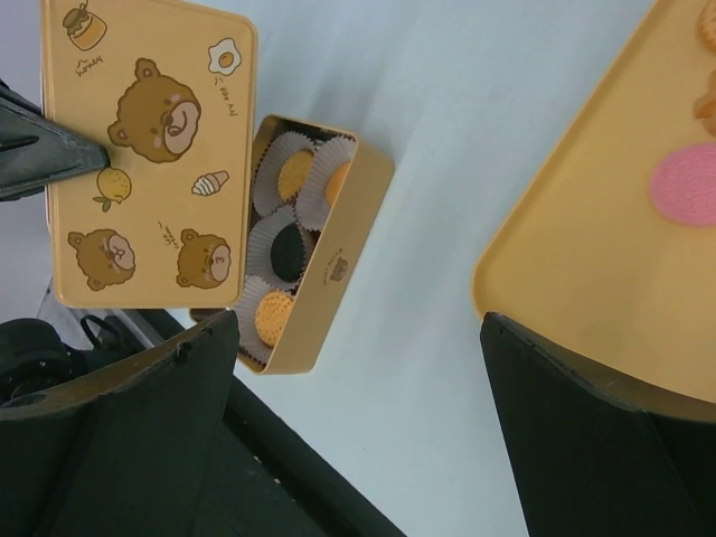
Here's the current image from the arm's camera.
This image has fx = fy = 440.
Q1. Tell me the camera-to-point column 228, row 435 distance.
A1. ~39.2 cm.

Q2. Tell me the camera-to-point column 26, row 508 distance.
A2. ~6.0 cm.

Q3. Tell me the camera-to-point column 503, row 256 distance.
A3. ~27.8 cm.

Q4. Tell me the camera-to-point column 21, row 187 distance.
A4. ~24.1 cm.

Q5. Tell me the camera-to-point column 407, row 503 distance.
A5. ~28.9 cm.

